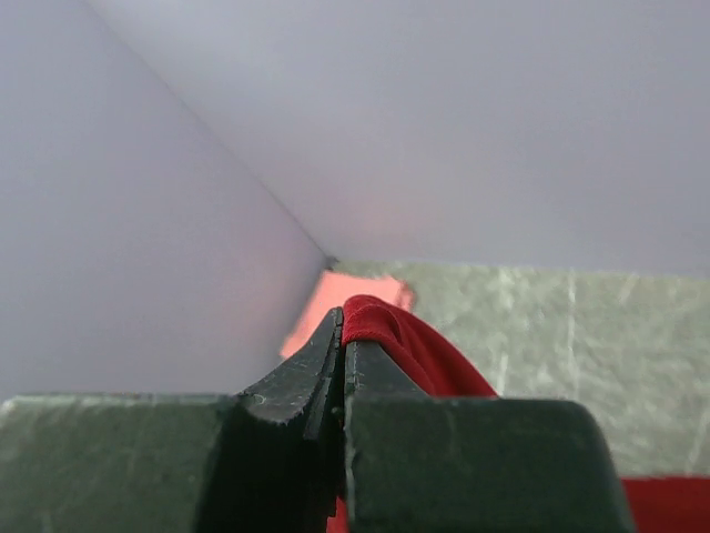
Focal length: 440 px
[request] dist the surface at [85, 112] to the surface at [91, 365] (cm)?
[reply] Roughly 40.2 centimetres
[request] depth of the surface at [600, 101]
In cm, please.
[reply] Roughly 47.0 centimetres
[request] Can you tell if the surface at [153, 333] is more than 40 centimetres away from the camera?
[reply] Yes
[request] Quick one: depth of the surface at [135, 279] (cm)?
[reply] Roughly 74.8 centimetres
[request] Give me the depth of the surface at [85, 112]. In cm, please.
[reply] Roughly 67.7 centimetres
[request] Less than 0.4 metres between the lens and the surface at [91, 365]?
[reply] No
